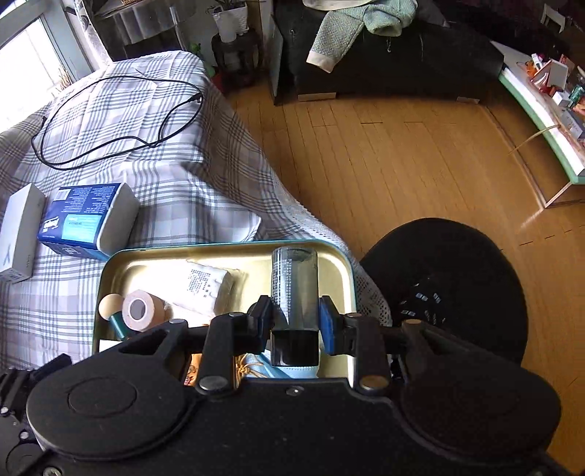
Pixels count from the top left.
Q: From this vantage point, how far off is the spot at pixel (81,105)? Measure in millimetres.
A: About 446 mm from the camera.
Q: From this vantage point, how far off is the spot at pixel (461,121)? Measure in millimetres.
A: About 975 mm from the camera.
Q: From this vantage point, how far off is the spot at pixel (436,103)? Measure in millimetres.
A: About 1021 mm from the camera.
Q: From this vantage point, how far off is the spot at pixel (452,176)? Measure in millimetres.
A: About 846 mm from the camera.
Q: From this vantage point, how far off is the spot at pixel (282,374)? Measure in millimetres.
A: About 217 mm from the camera.
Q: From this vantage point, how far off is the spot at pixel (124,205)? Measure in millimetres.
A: About 312 mm from the camera.
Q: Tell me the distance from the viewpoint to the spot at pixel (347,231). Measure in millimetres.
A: That's 766 mm.
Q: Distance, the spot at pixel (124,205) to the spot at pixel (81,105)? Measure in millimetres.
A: About 419 mm, straight-line.
